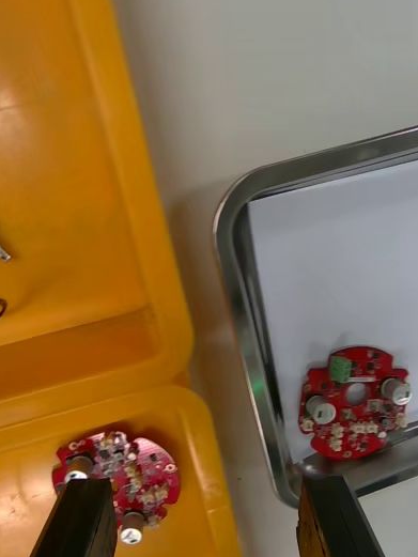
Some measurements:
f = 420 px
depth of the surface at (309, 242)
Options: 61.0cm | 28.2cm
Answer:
28.2cm
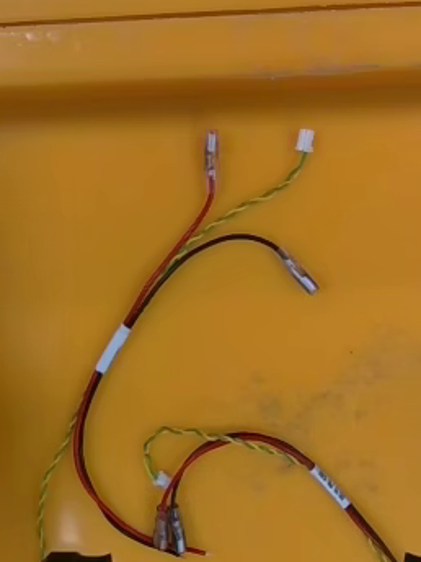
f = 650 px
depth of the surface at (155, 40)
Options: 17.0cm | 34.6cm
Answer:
17.0cm
